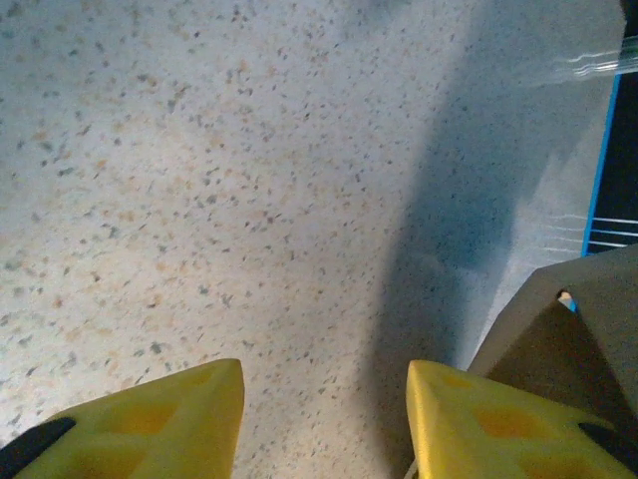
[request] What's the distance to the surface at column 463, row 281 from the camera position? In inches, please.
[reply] 12 in
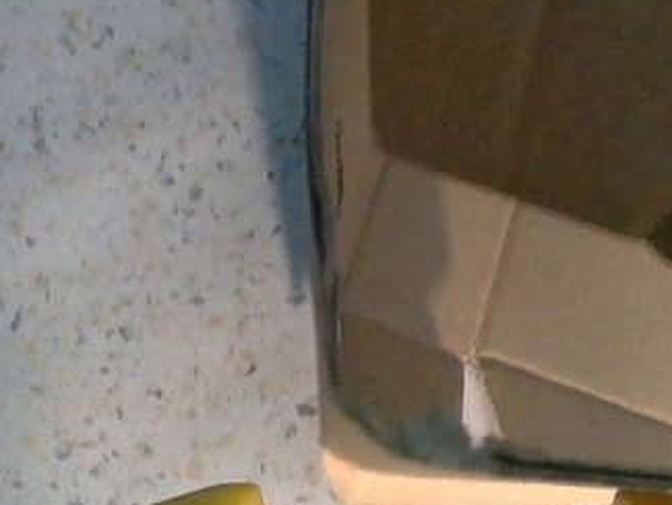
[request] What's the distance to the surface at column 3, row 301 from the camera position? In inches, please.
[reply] 7 in
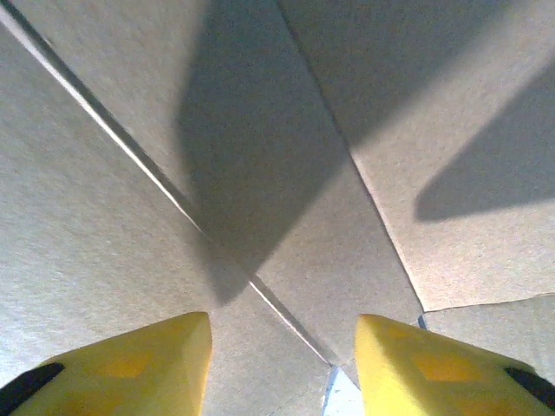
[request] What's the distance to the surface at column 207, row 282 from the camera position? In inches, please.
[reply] 4 in
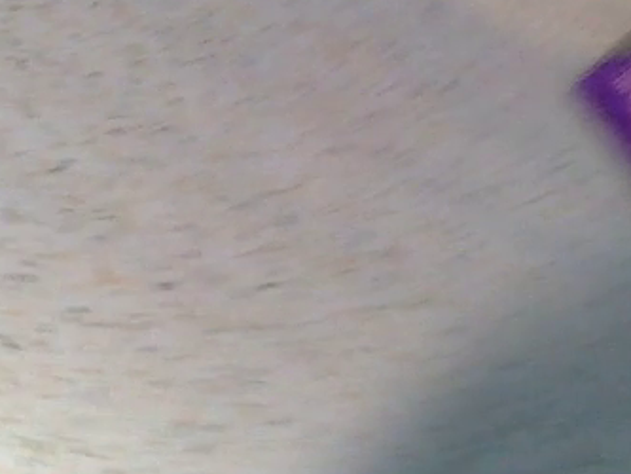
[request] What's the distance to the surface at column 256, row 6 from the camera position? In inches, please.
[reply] 12 in
